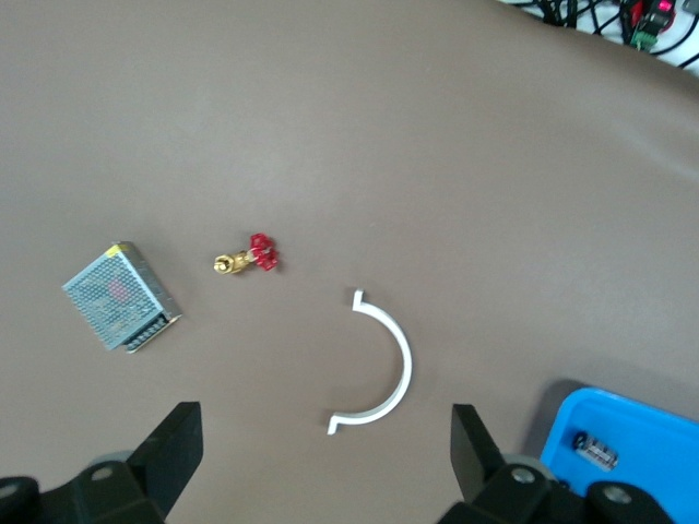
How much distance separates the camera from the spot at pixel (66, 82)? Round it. 0.60 metres
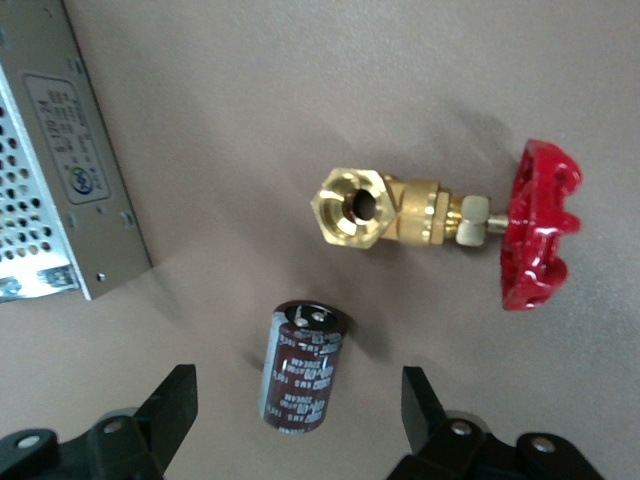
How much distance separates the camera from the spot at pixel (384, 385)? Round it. 0.17 metres
